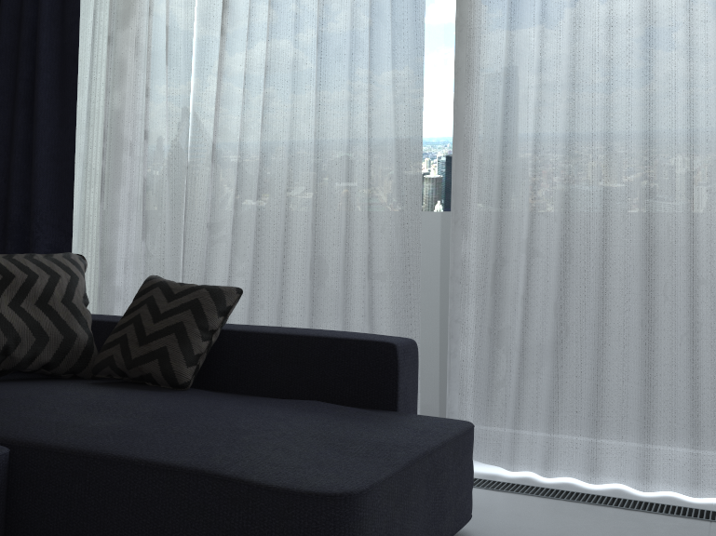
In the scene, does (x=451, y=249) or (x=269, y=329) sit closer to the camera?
(x=269, y=329)

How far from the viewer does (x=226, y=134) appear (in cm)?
353

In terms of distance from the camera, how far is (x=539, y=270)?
292 cm

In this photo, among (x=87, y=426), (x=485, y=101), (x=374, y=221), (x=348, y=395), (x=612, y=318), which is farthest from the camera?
(x=374, y=221)

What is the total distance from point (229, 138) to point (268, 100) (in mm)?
261

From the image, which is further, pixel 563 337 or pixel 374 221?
pixel 374 221

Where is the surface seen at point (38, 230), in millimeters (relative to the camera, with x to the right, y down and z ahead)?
(-1483, -179, 3882)

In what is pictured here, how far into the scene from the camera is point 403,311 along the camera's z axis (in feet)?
10.5

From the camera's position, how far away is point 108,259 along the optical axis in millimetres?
3799

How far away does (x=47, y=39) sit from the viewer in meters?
3.89

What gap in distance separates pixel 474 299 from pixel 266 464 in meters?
1.40

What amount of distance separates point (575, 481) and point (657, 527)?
19.3 inches

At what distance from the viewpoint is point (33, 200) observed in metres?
3.89

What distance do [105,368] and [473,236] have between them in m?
1.34

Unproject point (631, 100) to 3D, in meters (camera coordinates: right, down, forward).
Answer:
(0.96, -0.58, 2.80)

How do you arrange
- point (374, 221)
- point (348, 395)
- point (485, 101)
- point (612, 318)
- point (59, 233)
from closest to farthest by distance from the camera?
point (348, 395) → point (612, 318) → point (485, 101) → point (374, 221) → point (59, 233)

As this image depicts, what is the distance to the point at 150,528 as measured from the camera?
182cm

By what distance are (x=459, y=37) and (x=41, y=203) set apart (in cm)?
210

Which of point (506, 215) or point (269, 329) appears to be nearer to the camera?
point (269, 329)

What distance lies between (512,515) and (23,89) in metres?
2.99

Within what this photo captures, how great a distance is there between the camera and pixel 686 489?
269cm

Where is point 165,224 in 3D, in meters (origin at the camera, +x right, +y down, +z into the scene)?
(-0.86, -0.20, 3.71)

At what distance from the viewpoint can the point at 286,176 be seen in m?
3.41
